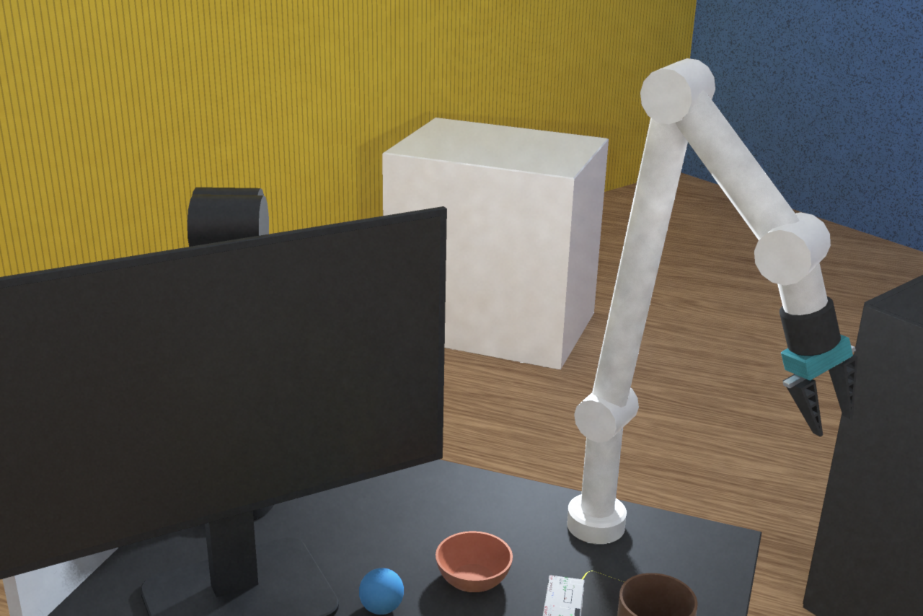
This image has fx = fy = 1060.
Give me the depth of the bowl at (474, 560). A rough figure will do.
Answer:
142 cm.
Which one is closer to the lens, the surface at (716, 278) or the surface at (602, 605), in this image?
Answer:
The surface at (602, 605).
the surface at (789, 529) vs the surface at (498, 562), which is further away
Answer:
The surface at (789, 529).
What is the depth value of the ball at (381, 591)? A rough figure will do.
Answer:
131 cm.
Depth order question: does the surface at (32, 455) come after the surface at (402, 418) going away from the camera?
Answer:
Nope.
